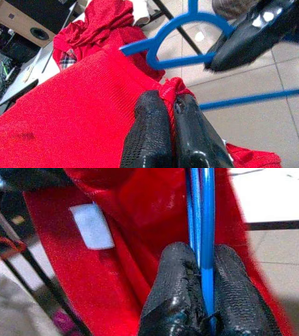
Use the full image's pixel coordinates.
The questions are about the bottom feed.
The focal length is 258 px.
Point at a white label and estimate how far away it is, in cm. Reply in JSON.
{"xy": [93, 226], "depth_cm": 14.6}
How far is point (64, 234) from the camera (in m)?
0.16
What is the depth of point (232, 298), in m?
0.06
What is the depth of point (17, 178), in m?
0.12
